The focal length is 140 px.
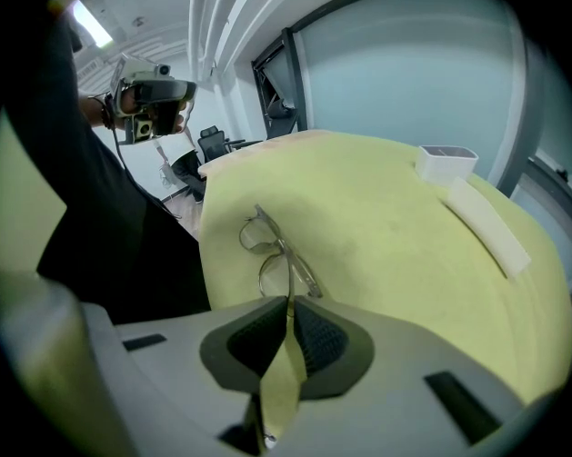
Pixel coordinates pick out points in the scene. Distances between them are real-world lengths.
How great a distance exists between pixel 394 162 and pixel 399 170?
58mm

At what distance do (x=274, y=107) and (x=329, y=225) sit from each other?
1.429 m

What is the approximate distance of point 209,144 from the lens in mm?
1997

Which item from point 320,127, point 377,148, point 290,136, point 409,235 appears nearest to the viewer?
point 409,235

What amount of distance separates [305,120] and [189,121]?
217.4 centimetres

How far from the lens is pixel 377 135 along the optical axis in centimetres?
76.7

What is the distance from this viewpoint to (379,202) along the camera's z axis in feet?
0.616

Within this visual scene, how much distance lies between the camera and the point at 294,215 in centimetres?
19.9

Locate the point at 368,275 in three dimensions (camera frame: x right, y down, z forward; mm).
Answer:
(80, 46, 117)

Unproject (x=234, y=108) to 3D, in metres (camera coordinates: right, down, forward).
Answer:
(-0.859, -1.966, 1.744)

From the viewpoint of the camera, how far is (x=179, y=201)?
7.230 ft

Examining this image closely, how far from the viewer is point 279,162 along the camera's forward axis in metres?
0.386

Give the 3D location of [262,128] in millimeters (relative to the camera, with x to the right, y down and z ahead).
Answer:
(-365, -1522, 1801)

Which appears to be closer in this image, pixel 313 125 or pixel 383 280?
pixel 383 280

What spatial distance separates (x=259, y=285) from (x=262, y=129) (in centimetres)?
232.3

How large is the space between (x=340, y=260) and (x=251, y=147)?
2.395 feet

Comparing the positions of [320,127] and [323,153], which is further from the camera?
[320,127]

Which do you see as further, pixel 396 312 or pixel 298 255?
pixel 298 255

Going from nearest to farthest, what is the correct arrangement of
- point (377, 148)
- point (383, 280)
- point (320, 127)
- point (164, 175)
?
point (383, 280) < point (377, 148) < point (320, 127) < point (164, 175)

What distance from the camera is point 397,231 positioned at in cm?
14.4

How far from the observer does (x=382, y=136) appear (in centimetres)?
74.1

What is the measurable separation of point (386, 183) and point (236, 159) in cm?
53.2

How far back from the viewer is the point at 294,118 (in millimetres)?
1000
